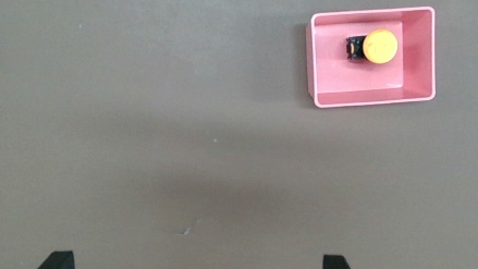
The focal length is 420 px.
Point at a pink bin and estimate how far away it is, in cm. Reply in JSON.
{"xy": [371, 14], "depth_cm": 50.6}
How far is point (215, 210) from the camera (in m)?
0.58
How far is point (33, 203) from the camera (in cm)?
56.9
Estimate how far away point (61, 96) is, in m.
0.55
